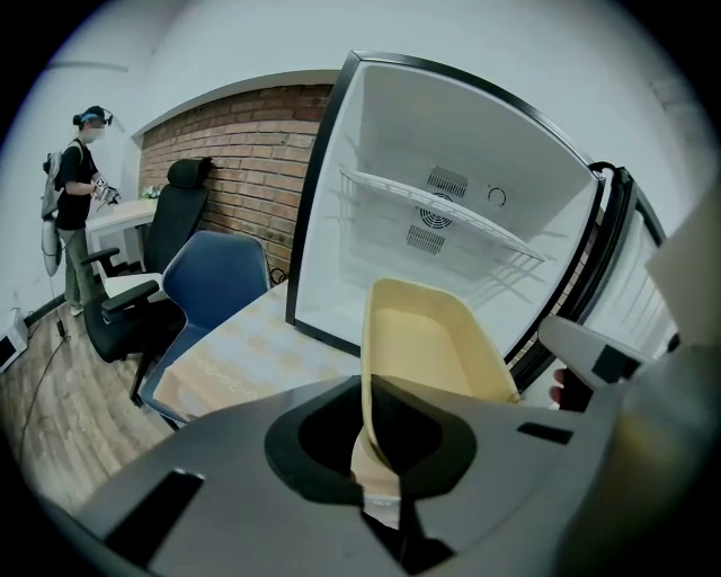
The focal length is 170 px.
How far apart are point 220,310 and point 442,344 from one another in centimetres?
77.1

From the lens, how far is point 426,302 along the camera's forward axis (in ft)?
0.605

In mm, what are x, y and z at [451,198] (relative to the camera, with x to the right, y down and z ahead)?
(208, -215, 339)

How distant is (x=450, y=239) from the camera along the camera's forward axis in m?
0.380

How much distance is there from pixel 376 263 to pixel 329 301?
0.166 metres

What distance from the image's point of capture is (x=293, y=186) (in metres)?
0.612

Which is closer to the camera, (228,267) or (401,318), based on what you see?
(401,318)

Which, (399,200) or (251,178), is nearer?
(399,200)

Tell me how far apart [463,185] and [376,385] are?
0.438m

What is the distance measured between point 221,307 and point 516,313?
2.939 feet

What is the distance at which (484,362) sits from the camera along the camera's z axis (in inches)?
5.50

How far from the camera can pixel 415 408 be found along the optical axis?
65 mm

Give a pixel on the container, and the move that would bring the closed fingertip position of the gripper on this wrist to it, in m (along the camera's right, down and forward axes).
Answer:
(434,338), offset (0.073, -0.001, 0.067)

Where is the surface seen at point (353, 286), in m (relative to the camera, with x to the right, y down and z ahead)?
(-0.023, -0.013, 0.473)

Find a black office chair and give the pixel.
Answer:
(180, 214)

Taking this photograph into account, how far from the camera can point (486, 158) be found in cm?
25.1

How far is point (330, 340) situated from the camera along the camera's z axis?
1.058 ft

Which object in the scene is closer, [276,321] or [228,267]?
[276,321]

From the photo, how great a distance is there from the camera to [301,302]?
30.2cm
